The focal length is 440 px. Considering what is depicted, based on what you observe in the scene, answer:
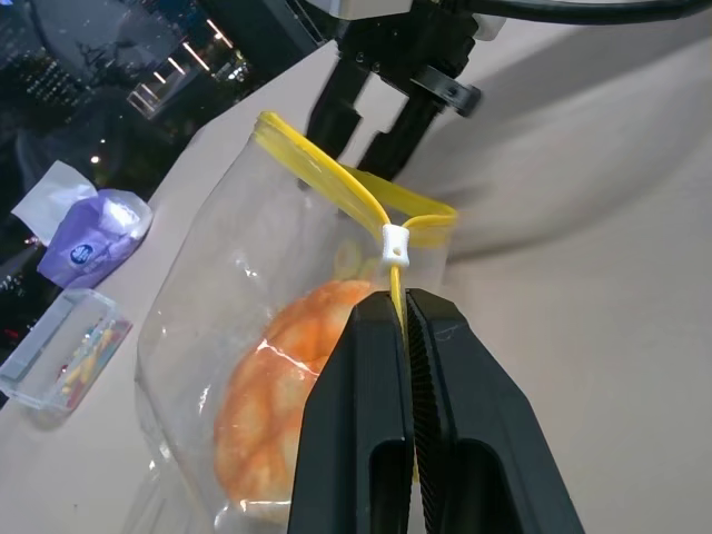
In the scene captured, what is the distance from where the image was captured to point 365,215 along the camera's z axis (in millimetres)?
114

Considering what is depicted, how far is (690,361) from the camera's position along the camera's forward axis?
0.12 m

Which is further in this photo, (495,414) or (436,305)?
(436,305)

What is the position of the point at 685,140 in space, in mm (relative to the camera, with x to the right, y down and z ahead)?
(120, -47, 160)

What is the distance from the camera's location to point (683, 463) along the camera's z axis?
0.11m

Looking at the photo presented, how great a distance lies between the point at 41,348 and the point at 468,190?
46.9cm

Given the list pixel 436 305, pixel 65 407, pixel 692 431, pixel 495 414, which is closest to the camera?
pixel 495 414

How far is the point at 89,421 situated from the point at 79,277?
278 mm

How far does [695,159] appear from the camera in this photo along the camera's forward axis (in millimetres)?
154

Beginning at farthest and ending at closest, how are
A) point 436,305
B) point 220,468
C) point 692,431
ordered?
point 220,468, point 692,431, point 436,305

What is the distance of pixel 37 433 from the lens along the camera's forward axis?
0.38 meters

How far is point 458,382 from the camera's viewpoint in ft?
0.22

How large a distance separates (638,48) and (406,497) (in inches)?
9.13

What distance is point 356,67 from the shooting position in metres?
0.18

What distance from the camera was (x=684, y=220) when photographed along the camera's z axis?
143mm

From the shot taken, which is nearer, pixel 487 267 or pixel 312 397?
pixel 312 397

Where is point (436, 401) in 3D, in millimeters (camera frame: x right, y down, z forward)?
(12, 20, 66)

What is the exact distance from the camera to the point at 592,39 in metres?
0.23

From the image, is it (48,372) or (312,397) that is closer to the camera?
(312,397)

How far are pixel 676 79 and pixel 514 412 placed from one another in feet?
0.61

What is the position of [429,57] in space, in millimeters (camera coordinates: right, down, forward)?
(30, -88, 181)
